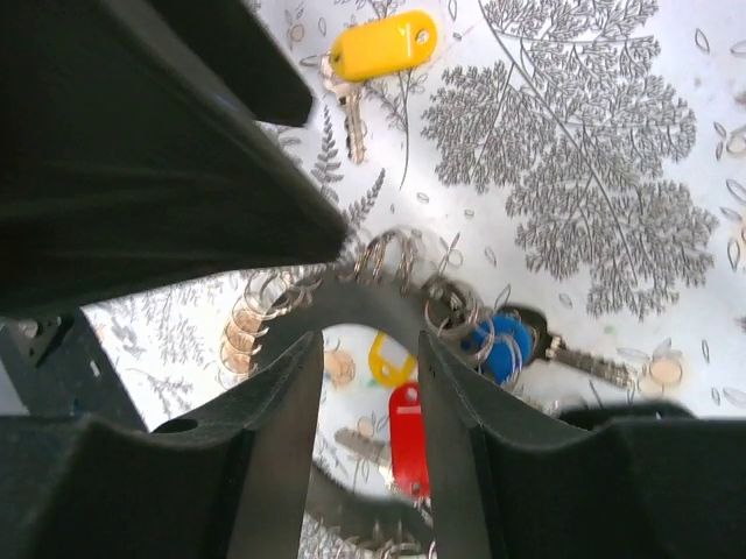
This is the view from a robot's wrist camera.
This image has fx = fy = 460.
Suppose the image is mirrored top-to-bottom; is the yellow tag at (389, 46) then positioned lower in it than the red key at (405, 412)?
yes

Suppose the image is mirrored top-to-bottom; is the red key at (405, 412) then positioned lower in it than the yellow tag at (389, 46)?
no

